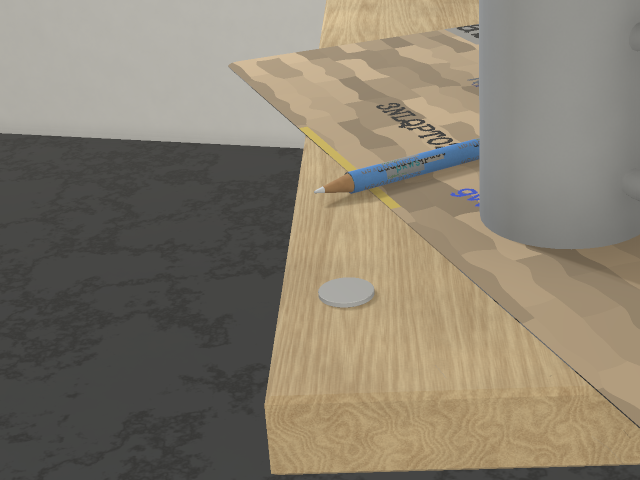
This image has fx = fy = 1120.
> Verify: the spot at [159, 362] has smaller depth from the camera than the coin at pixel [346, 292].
No
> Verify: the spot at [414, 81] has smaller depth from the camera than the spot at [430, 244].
No
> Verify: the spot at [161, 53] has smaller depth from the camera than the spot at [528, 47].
No
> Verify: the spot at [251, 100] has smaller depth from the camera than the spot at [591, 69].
No
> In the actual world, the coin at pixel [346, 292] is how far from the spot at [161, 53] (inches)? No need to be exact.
Approx. 119 inches
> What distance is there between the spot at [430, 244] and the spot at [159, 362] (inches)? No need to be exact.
Approx. 72 inches
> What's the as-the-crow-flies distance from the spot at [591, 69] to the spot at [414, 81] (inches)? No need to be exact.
Approx. 10 inches
